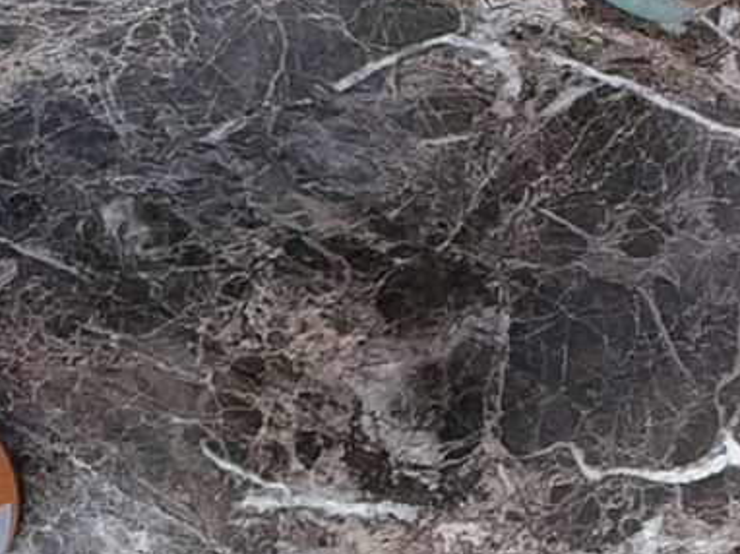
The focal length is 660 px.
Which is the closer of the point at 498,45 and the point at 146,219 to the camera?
the point at 146,219

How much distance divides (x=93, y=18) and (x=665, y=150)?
180 millimetres

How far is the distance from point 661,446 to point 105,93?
0.194m

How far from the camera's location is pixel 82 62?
175 millimetres

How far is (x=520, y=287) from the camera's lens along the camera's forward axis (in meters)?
0.185

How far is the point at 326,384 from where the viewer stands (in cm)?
17.3

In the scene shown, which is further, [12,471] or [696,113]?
[696,113]

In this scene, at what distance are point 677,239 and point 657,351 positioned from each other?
0.036m

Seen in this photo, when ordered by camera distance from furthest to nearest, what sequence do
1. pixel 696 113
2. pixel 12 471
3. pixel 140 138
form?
pixel 696 113, pixel 140 138, pixel 12 471

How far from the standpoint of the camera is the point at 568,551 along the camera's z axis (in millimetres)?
177

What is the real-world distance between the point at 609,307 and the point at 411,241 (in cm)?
6.2

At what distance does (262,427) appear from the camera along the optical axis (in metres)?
0.169

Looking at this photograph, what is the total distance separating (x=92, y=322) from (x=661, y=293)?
166 mm

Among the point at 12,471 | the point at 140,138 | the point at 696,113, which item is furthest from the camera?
the point at 696,113

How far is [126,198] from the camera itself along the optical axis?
0.172 metres

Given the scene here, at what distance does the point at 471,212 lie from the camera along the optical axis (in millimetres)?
185

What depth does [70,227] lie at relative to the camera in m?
0.168

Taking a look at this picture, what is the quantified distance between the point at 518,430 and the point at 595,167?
8.2 cm

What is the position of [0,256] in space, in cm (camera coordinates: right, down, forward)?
(-10.1, -0.8, 16.4)

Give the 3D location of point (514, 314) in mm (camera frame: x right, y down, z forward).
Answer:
(40, 10, 183)

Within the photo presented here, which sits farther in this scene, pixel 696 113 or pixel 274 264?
pixel 696 113

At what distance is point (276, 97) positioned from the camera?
0.595 feet

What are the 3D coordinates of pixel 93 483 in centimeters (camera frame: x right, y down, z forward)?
(-7.3, 5.4, 16.0)
